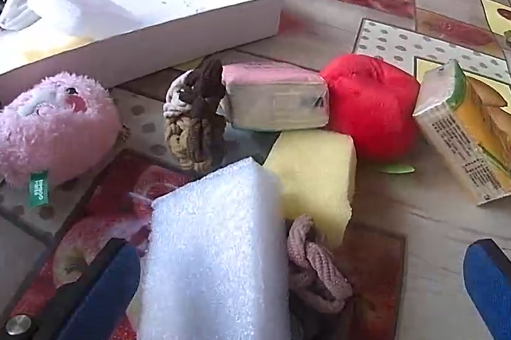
Operator: If the picture were gradually cropped from its left side, which of the red plush apple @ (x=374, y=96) or the pink pompom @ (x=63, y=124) would survive longer?
Robot: the red plush apple
Operator: Of two statements, 'the red plush apple is left of the centre' and 'the red plush apple is right of the centre', which is false, the first or the second?
Robot: the first
Operator: Sweeping a vertical line from the image's left edge toward its right, would it reach the pink pompom before the foam block @ (x=213, y=325)?
Robot: yes
Operator: If a lamp at the camera lit two equally pale objects, which would get less light, the foam block @ (x=213, y=325) or the pink pompom?
Robot: the pink pompom
Operator: If they were matching objects, which would take up fewer pixels in this wrist-camera shot, the foam block @ (x=213, y=325) or the pink pompom?
Robot: the pink pompom
